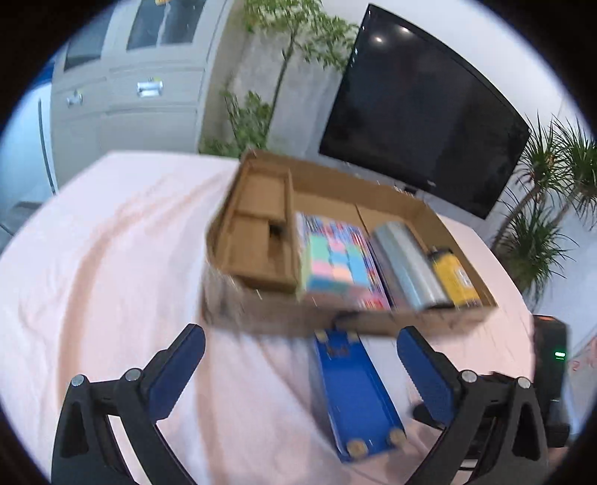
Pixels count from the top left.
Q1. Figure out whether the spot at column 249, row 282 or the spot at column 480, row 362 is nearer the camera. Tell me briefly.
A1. It looks like the spot at column 249, row 282 is nearer.

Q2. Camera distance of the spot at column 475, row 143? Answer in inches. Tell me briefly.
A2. 29.0 inches or so.

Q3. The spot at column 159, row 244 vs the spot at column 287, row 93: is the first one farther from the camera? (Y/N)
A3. N

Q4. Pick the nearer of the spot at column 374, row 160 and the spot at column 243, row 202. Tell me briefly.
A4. The spot at column 243, row 202 is closer.

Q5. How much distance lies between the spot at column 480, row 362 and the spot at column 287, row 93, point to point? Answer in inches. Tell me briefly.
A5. About 43.7 inches.

